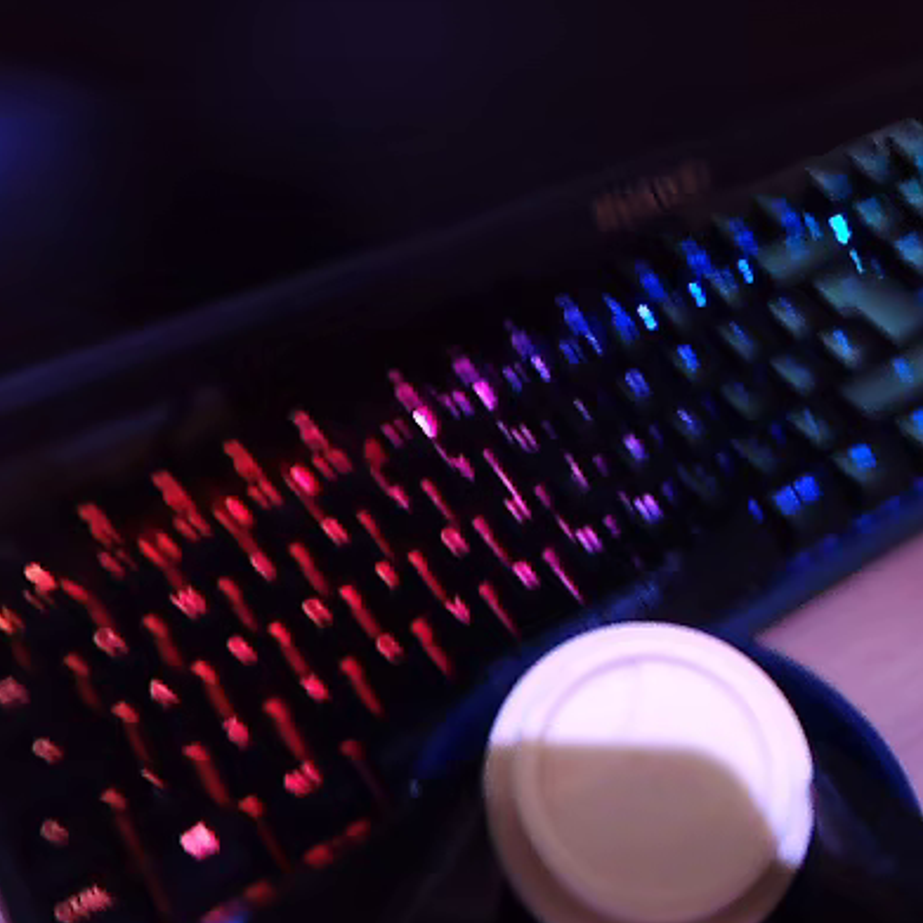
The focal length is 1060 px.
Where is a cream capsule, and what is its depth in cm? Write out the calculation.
Pixel: (650, 784)
Opposite edges: (485, 795), (813, 795)
Size in pixels = 813 − 485 = 328 px
Actual size ≈ 3.6 cm
Depth = focal length × actual size / size in pixels = 1060 × 3.6 / 328 = 11.6 cm
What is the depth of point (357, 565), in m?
0.266
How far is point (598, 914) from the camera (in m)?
0.112
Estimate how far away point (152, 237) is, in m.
0.183
